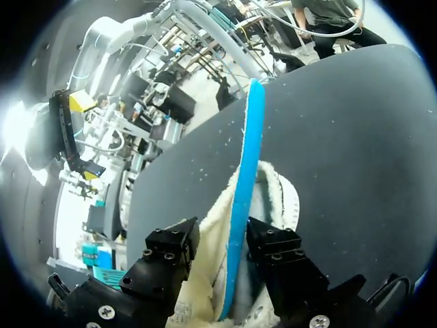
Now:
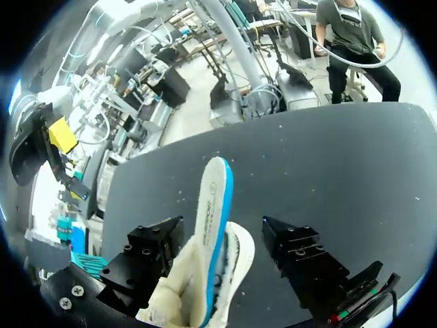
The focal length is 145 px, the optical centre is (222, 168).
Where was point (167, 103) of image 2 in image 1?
[177, 120]
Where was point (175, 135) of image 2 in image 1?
hidden
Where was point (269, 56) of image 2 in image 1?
[263, 54]
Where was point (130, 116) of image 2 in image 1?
[142, 139]
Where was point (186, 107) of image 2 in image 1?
[196, 120]
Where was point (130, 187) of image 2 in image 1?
[151, 188]
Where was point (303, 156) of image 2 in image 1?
[313, 98]
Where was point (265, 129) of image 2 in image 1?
[273, 91]
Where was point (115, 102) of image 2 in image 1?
[125, 127]
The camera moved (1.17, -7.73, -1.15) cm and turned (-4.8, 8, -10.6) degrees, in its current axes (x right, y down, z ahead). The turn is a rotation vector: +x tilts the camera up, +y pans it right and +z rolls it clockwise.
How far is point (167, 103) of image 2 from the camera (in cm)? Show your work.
Same point in image 1: (177, 120)
Lens distortion: too large to triangulate
Depth by eye ≈ 196.7 cm
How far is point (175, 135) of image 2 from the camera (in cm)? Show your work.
Same point in image 1: hidden, so can't triangulate
Depth by eye ≈ 170.3 cm
